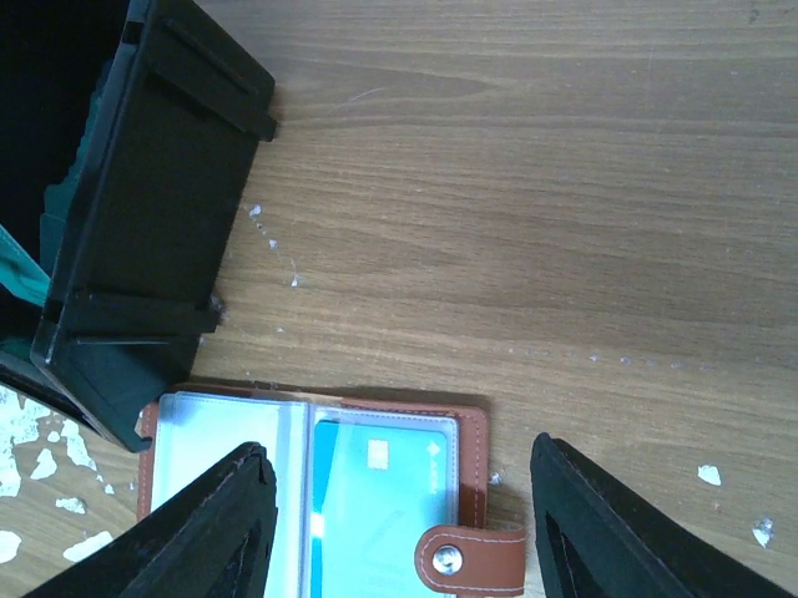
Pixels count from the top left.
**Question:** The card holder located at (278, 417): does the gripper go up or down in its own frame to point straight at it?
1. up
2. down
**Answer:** 2

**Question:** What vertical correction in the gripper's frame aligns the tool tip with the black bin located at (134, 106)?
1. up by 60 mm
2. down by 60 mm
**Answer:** 1

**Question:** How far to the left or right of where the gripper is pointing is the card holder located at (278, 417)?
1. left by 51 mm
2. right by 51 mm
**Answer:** 1

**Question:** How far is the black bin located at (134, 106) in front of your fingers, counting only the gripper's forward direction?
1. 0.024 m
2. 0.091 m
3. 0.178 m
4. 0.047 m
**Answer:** 2

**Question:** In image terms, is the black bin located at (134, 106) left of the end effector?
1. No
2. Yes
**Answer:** 2

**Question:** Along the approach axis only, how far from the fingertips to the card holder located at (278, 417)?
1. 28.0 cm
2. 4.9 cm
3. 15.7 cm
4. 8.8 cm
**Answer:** 4

